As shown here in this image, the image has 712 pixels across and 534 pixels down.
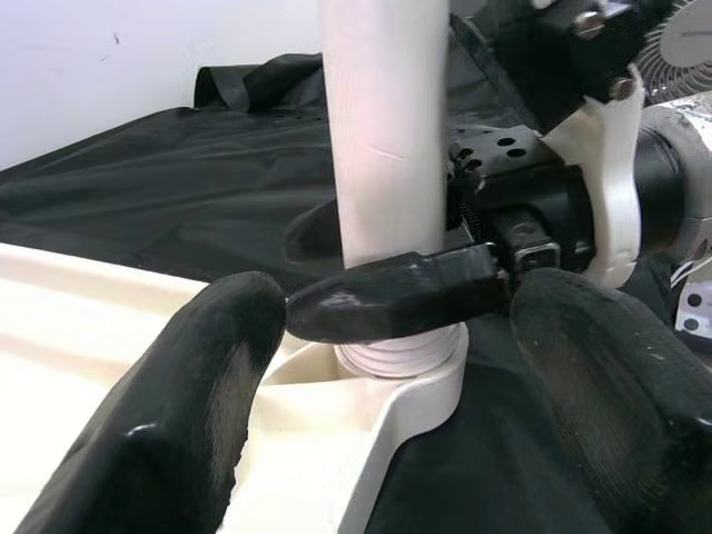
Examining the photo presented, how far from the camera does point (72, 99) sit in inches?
20.49

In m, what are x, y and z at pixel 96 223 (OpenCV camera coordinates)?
(-0.205, -0.031, 0.348)

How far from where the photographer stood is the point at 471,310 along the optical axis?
0.127m

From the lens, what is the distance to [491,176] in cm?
13.5

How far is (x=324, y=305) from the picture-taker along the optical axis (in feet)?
0.417

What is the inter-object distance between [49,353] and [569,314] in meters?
0.217

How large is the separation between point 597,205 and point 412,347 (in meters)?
0.073

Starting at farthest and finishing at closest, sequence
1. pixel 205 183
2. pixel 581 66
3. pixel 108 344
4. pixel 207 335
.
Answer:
pixel 205 183 → pixel 108 344 → pixel 581 66 → pixel 207 335

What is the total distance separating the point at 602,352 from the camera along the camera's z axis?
0.068 m

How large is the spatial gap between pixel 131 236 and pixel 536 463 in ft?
0.961

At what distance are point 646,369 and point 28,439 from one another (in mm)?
210

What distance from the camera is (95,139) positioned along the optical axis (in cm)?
52.1

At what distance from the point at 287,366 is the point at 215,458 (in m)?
0.110

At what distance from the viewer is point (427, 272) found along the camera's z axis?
0.124 metres

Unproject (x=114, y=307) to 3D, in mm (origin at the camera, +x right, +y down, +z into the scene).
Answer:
(-121, 22, 220)

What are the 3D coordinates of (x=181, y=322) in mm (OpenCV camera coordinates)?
(-29, 10, 73)

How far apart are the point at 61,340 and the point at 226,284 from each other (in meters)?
0.163

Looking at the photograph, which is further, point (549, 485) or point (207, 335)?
point (549, 485)

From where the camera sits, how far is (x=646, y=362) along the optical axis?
2.45 inches

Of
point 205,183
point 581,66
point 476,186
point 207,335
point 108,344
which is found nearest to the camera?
point 207,335

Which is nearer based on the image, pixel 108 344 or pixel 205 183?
pixel 108 344

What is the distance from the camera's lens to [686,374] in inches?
2.37

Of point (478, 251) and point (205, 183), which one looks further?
point (205, 183)
